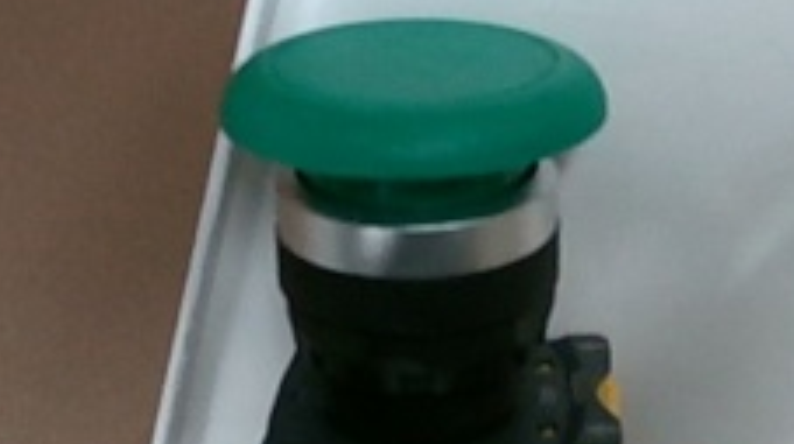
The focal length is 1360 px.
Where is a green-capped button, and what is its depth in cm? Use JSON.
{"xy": [407, 117], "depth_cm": 13.4}
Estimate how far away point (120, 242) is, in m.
0.24
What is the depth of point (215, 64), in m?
0.24
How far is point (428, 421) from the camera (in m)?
0.14
